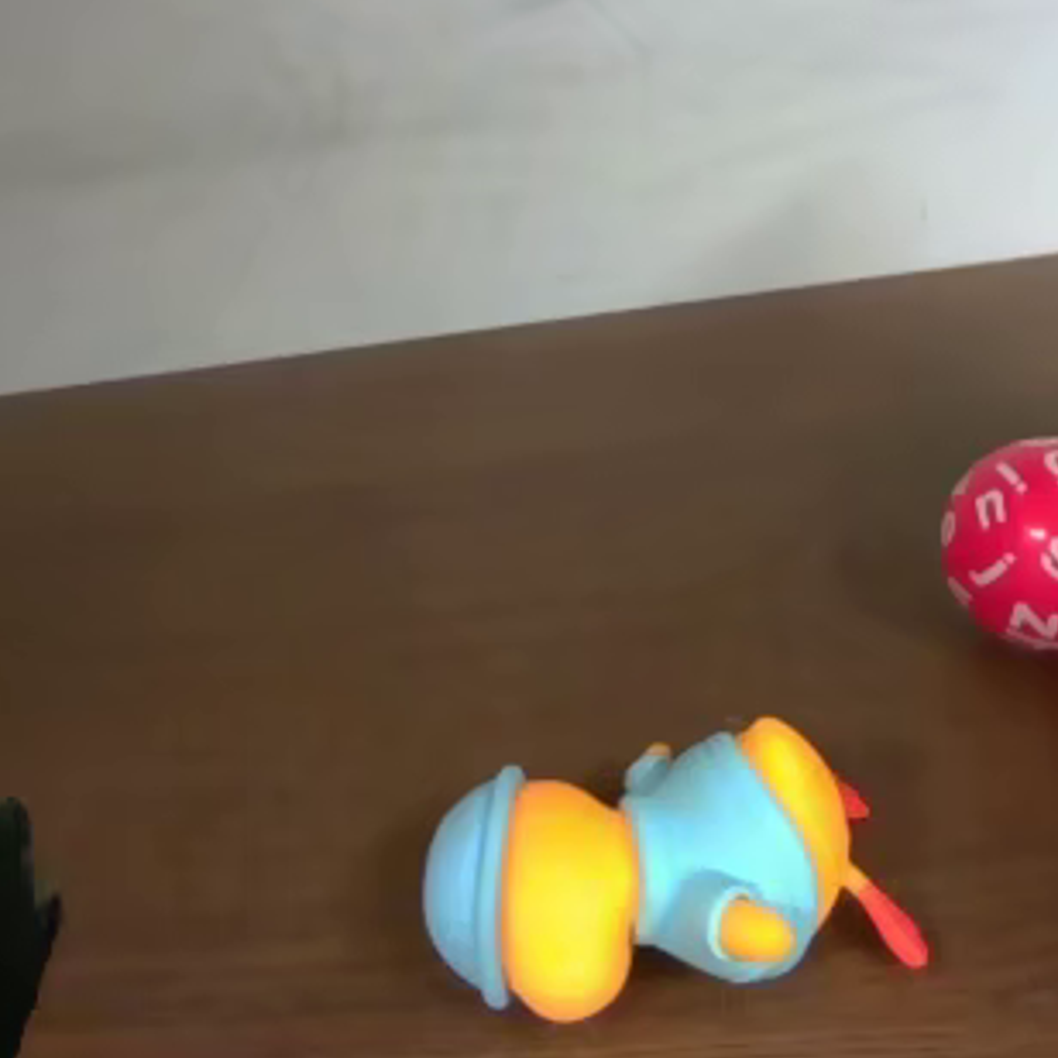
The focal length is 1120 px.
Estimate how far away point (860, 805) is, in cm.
30.1
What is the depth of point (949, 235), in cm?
60.9
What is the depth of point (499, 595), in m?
0.417
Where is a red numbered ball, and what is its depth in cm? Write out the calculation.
Position in the image: (1052, 516)
Opposite edges: (1054, 441), (1054, 650)
Size in the image = 650 − 441 = 209 px
Physical size ≈ 6.2 cm
Distance = focal length × physical size / size in the image = 1120 × 6.2 / 209 = 33.2 cm
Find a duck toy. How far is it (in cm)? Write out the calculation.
Position in the image: (702, 870)
Opposite edges: (424, 907), (851, 841)
Size in the image = √((851 − 424)² + (907 − 841)²) = 432 px
Physical size ≈ 10.2 cm
Distance = focal length × physical size / size in the image = 1120 × 10.2 / 432 = 26.4 cm
